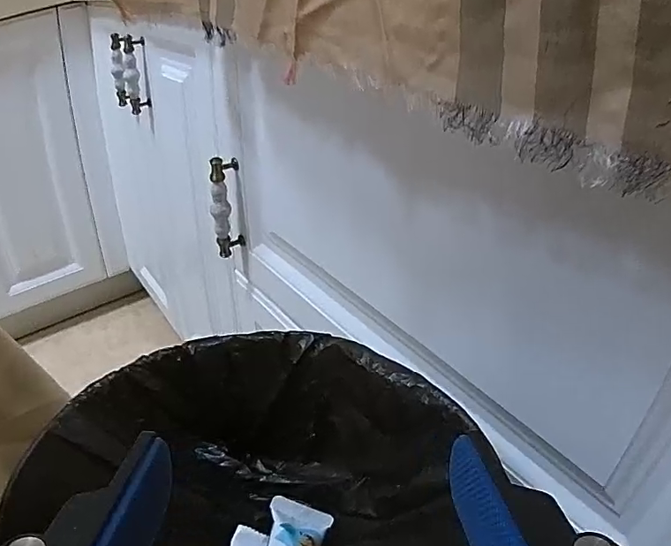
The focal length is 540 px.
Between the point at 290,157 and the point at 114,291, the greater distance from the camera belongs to the point at 114,291.
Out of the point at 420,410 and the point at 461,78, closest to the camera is the point at 461,78.
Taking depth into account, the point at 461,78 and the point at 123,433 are 11.0 in apart.
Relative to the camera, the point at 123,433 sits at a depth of 12.4 in.
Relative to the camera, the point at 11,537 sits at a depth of 8.8 in.
